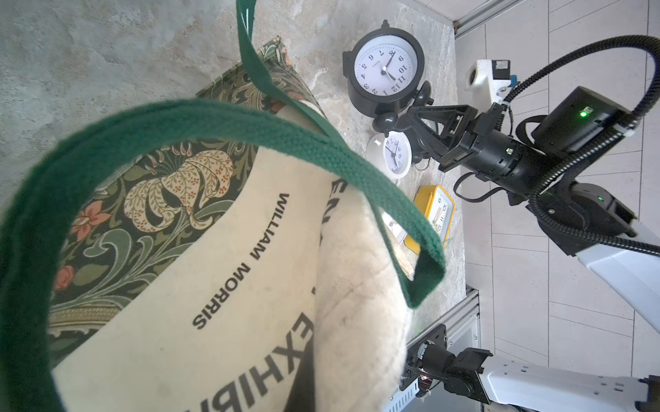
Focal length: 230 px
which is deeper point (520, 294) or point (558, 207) I think point (520, 294).
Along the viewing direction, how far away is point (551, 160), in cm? Estimated at 28cm.
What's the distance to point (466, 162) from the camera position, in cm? It's about 32cm away.
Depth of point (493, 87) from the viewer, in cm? Close to 31cm.
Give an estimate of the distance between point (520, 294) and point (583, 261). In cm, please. roughly 43cm
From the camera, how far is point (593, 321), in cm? The camera is 52cm from point (593, 321).
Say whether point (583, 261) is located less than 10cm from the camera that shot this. No
